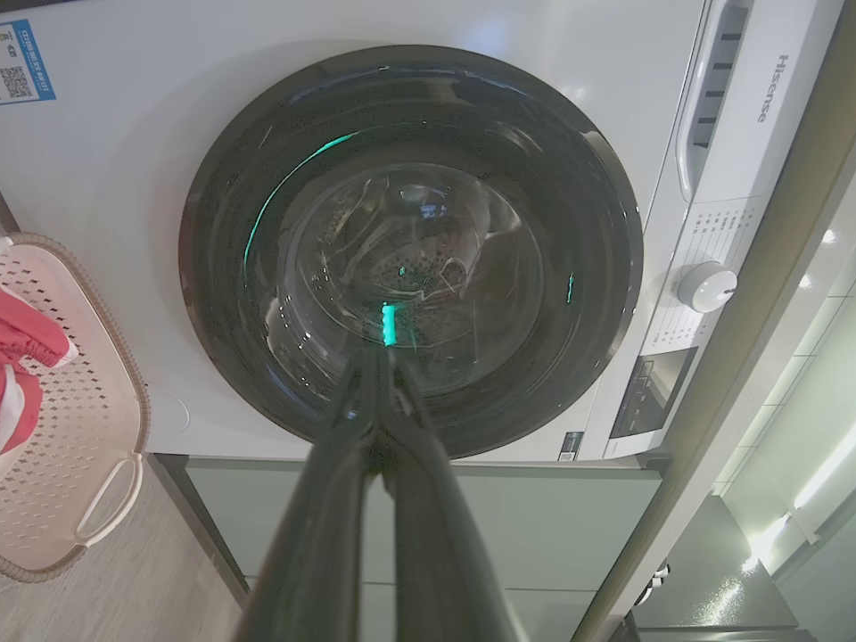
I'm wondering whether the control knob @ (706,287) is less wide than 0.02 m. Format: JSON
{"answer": false}
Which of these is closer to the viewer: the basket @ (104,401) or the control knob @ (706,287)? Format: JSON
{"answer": "control knob"}
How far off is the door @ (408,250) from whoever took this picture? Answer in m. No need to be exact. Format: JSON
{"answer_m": 0.51}
